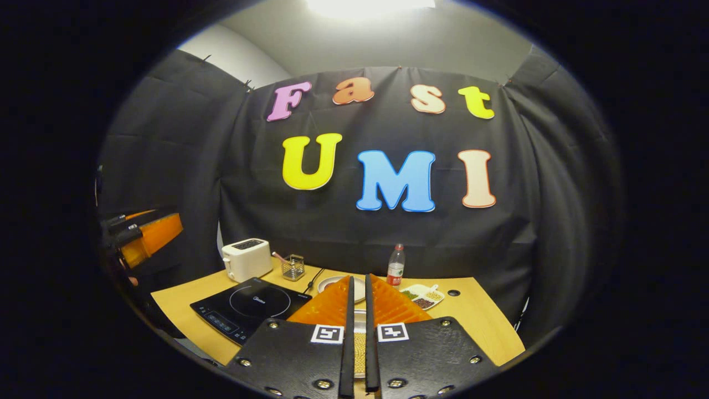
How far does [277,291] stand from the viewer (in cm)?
47.4

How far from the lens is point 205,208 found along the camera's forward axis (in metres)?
0.842

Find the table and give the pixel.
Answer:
[482, 327]

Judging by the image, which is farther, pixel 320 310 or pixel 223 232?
pixel 223 232

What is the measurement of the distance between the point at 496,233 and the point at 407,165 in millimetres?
557

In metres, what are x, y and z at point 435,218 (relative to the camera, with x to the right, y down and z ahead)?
(0.347, 0.074, 0.719)

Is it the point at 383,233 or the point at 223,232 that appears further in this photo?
the point at 223,232

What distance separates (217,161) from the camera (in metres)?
0.881

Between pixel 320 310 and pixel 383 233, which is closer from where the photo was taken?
pixel 320 310

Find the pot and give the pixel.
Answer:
(359, 341)

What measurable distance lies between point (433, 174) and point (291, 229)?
765 millimetres

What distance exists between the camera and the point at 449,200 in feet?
2.310

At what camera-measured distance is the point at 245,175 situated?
92.3cm

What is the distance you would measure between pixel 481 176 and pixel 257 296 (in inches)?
40.24

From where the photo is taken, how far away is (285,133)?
0.927m

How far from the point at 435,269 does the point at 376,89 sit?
1.112 m

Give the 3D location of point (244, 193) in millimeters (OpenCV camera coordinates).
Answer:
(-668, -68, 920)

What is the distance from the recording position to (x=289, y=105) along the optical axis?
93.4 cm

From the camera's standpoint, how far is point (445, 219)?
70.5 centimetres
